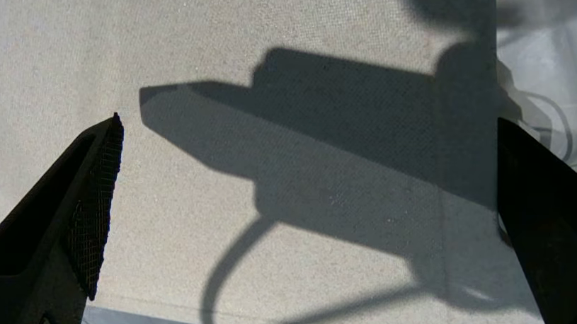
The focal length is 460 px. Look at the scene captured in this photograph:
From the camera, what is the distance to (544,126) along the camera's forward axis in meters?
0.921

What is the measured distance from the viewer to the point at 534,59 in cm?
88.1

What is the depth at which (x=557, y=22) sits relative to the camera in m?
0.828

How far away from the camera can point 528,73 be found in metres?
0.899

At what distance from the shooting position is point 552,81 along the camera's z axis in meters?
0.887
